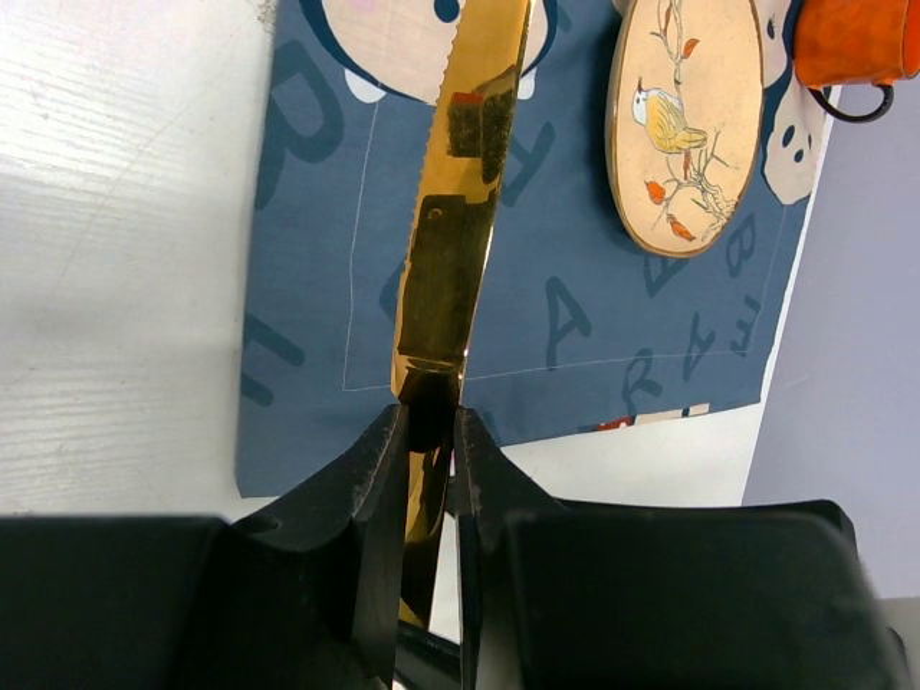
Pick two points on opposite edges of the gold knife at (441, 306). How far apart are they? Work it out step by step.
Physical size ~ 1.8 cm
Opposite edges: (399, 300), (473, 312)
Apparent size = sqrt((473 - 399)**2 + (312 - 300)**2) = 75 px
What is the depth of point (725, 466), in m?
0.610
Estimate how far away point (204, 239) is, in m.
0.220
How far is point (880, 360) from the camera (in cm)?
62.0
